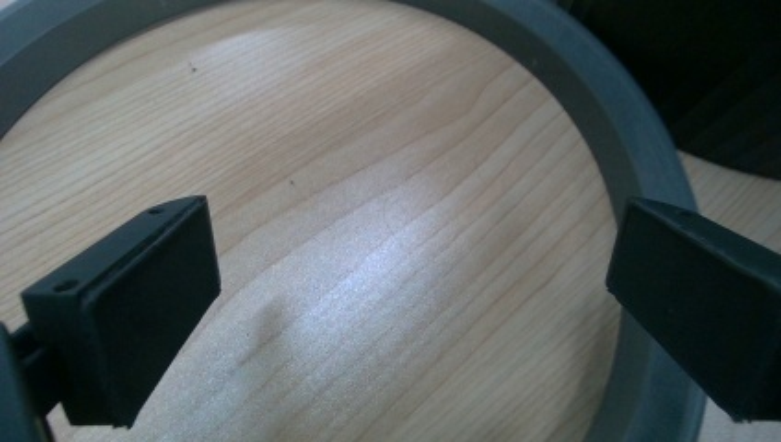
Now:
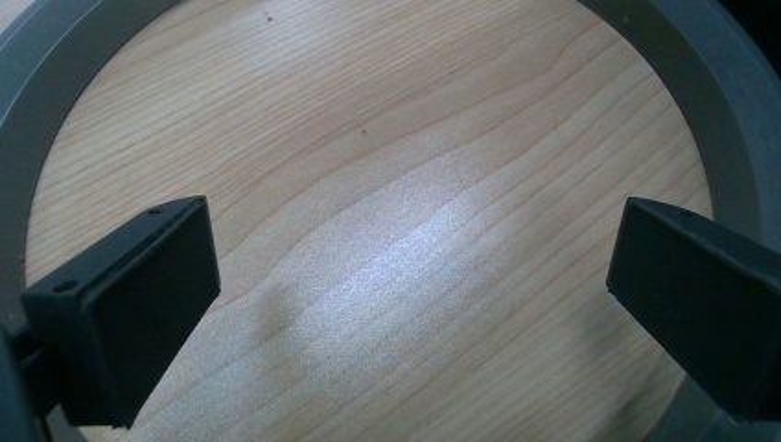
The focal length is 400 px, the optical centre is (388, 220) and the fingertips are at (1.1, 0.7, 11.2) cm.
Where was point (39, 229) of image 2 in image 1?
out of view
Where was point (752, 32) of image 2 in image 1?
[638, 76]
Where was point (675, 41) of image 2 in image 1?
[577, 83]
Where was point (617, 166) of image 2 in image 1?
[535, 202]
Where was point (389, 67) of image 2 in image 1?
[316, 114]
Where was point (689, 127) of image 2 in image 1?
[596, 161]
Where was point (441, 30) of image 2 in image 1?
[365, 76]
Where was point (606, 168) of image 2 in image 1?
[524, 205]
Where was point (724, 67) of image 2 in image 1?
[618, 109]
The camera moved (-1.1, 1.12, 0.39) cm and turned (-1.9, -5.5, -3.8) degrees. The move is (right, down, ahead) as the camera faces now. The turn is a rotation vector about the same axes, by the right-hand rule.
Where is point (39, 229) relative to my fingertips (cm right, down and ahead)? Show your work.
In image 1: out of view, so can't triangulate
Depth by eye ≈ 12.8 cm
Right of the camera = (x − centre x) × depth ÷ focal length = (39 − 388) × 12.8 ÷ 400 = -11.2 cm
Down from the camera = (y − centre y) × depth ÷ focal length = (229 − 220) × 12.8 ÷ 400 = 0.3 cm
Offset = (right, down, depth) − fingertips = (-11.2, 0.3, 12.8) − (1.1, 0.7, 11.2) = (-12.3, -0.4, 1.6) cm
Between the fingers? no
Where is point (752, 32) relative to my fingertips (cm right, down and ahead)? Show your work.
In image 1: (638, 76)
Lens distortion: small
Corrected for the turn = (638, 76) rotated by (1.9, 5.5, 3.8) degrees = (709, 70)
Parallax in x = 709 − 752 = -43 px
Pixels from centre = 709 − 388 = 321 px
Depth = (focal length × move right − pixels from centre × move ahead) ÷ parallax = (400 × (-1.1) − 321 × 0.39) ÷ (-43) = (-440 − 125.19) ÷ (-43) = -565.19 ÷ (-43) = 13.1 cm
Right of the camera = (x − centre x) × depth ÷ focal length = (752 − 388) × 13.1 ÷ 400 = 11.9 cm
Down from the camera = (y − centre y) × depth ÷ focal length = (32 − 220) × 13.1 ÷ 400 = -6.2 cm
Offset = (right, down, depth) − fingertips = (11.9, -6.2, 13.1) − (1.1, 0.7, 11.2) = (10.8, -6.9, 1.9) cm
Between the fingers? no
